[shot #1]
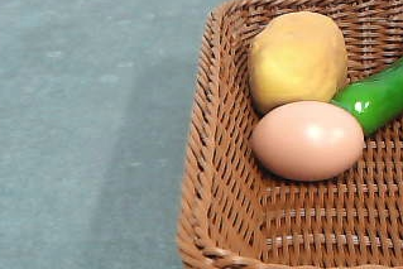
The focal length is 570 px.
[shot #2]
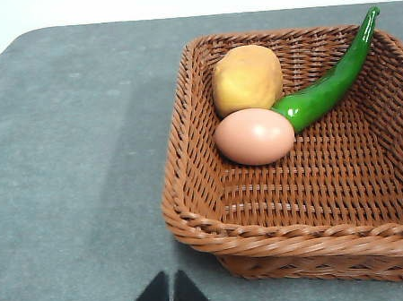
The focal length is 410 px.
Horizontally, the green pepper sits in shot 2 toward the right.
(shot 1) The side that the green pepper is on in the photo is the right.
